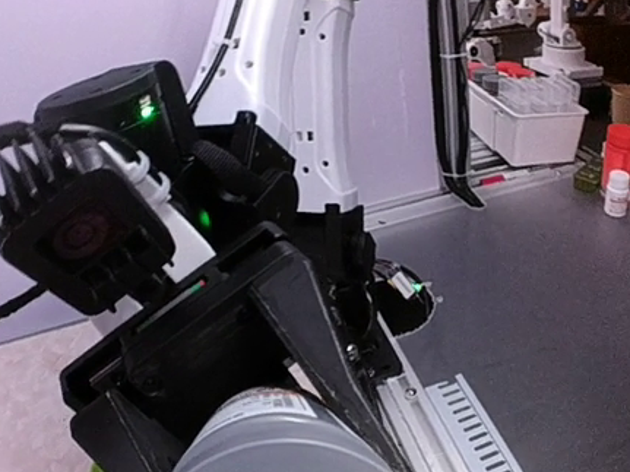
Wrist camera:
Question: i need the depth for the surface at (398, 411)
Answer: Estimated at 438 millimeters.

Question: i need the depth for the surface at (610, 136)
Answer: Estimated at 629 millimeters.

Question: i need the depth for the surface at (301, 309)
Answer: Estimated at 152 millimeters.

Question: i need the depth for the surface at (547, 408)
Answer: Estimated at 411 millimeters.

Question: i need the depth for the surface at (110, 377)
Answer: Estimated at 157 millimeters.

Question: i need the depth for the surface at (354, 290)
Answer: Estimated at 494 millimeters.

